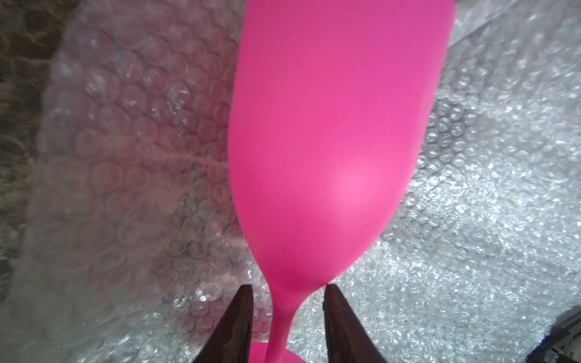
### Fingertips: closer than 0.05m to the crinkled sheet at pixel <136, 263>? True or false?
False.

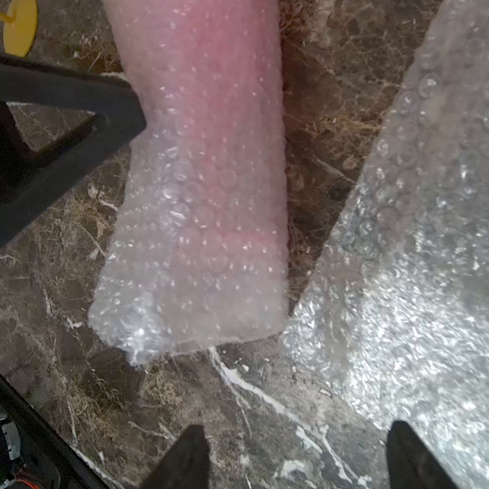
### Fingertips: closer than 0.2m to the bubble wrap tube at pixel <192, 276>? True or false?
True.

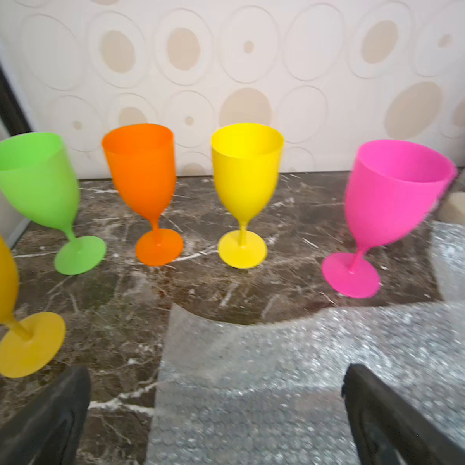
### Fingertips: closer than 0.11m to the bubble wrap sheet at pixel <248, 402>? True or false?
False.

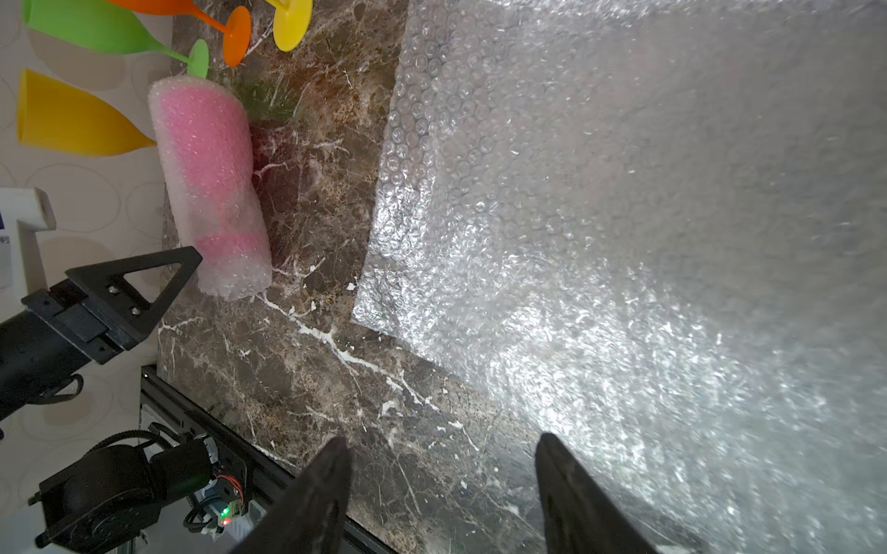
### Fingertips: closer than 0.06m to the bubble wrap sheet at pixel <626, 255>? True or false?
False.

